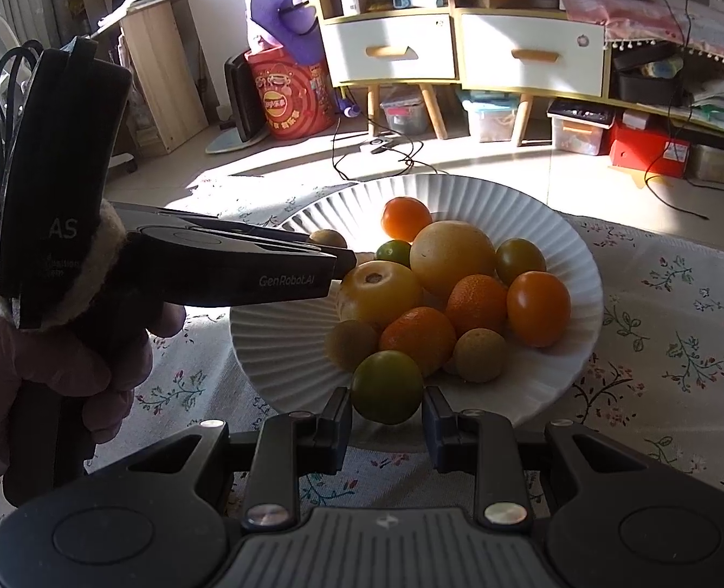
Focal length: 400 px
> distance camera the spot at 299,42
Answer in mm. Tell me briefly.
About 1058 mm from the camera.
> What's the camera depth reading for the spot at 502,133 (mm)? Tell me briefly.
Looks like 1037 mm.
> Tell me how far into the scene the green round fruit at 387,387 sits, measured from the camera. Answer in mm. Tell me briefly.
140 mm or so.
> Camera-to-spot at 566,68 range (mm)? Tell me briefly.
Looks like 788 mm.
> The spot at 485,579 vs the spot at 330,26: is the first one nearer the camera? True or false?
true
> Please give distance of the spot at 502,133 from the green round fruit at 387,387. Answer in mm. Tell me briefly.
It comes to 1093 mm.
